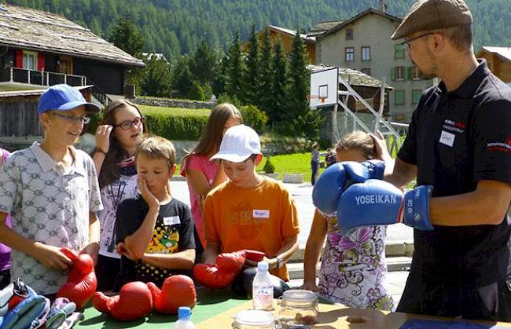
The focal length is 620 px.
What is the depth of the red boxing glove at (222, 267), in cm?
312.9
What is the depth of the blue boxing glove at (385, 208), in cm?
228.7
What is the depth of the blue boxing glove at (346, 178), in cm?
242.6
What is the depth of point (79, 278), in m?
2.82
